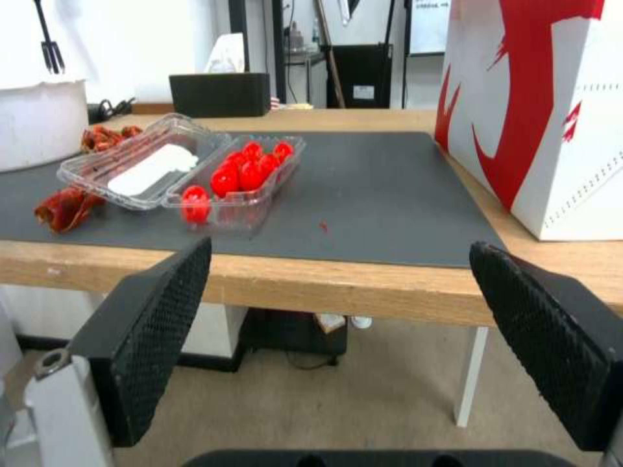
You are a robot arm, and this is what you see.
> Does the gap between the lens and the spot at (582, 66) exceed 480 millimetres? Answer yes or no.
no
> Tell me which of the spot at (348, 378) and the spot at (129, 108) sits nearer to the lens. Reply in plain English.
Looking at the spot at (348, 378) and the spot at (129, 108), what sits nearer the lens is the spot at (129, 108).
> Which is closest to the camera between the spot at (439, 168) and the spot at (89, 54)? Reply in plain English.
Weighing the spot at (439, 168) against the spot at (89, 54) for camera distance, the nearer is the spot at (439, 168).
> how far apart the spot at (537, 276) and the spot at (129, 108)
In mm, please. Reply in plain English.
The distance of the spot at (537, 276) from the spot at (129, 108) is about 989 millimetres.
> Find the real distance, not the image one, between the spot at (89, 54) and the spot at (439, 168). In mm, please. Reply in plain English.
The straight-line distance between the spot at (89, 54) and the spot at (439, 168) is 970 millimetres.
> Depth estimate for the spot at (276, 383), please. In mm, please. Reply in plain English.
The spot at (276, 383) sits 1144 millimetres from the camera.
